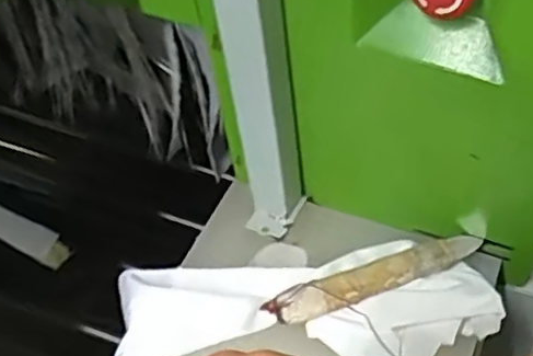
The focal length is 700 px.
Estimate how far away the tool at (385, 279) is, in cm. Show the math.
Edge pixels: (273, 316), (479, 238)
True size across the view ~ 16.6 cm
Size in the image = sqrt((479 - 273)**2 + (316 - 238)**2) = 220 px
Distance from the camera = focal length * true size / size in the image = 700 * 16.6 / 220 = 52.8 cm
